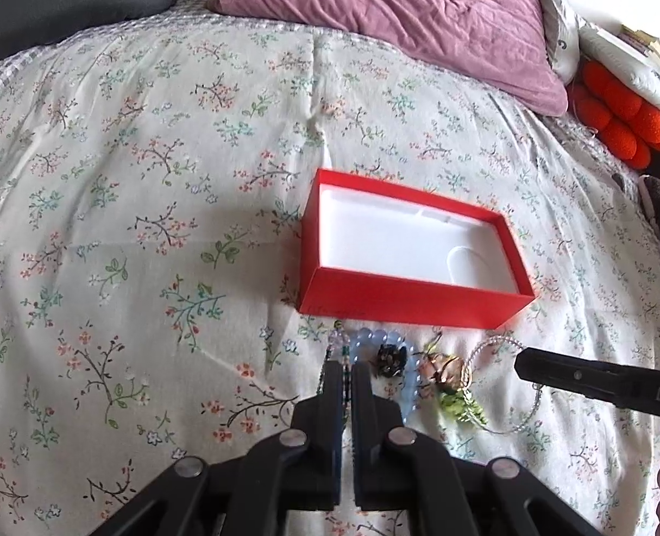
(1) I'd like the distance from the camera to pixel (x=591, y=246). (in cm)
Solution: ~39.6 cm.
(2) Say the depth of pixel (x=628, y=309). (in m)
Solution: ~0.341 m.
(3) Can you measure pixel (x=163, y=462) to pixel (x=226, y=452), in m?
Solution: ~0.040 m.
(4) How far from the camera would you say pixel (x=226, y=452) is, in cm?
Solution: ~16.8 cm.
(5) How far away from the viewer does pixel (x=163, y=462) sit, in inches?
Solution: ~6.1 in.
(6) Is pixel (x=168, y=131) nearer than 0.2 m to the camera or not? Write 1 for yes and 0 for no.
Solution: 0
